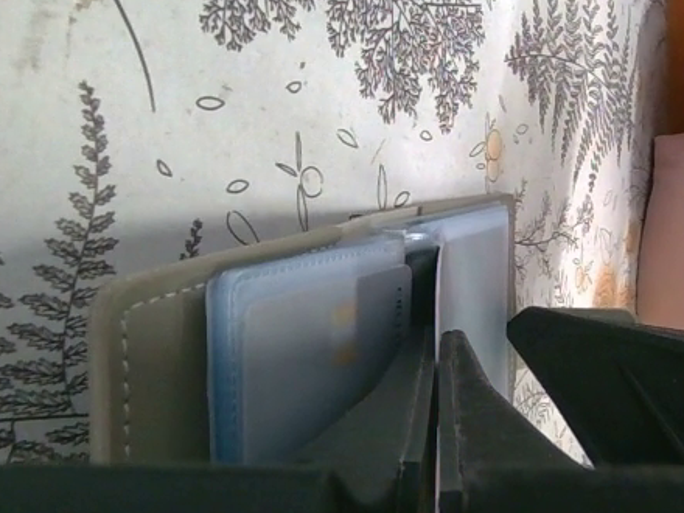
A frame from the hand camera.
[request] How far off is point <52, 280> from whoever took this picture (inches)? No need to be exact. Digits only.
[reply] 4
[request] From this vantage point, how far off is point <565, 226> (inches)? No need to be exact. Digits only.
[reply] 10
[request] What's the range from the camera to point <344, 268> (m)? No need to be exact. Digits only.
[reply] 0.13
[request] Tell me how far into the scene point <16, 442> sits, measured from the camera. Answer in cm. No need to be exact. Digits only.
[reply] 10
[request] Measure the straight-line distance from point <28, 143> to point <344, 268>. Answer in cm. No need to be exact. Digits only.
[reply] 6
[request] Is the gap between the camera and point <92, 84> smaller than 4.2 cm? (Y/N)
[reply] N
